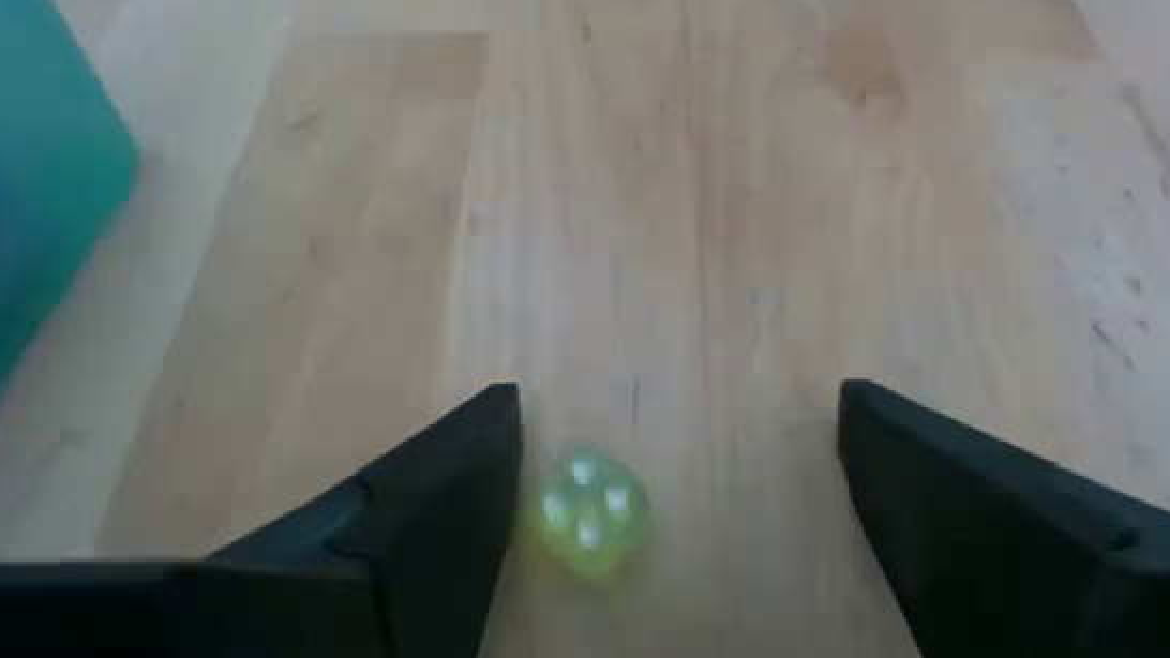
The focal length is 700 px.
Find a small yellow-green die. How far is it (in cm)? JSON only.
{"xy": [594, 515], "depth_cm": 9.2}
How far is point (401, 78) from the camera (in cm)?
15.5
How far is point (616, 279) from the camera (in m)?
0.125
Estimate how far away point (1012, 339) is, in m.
0.117
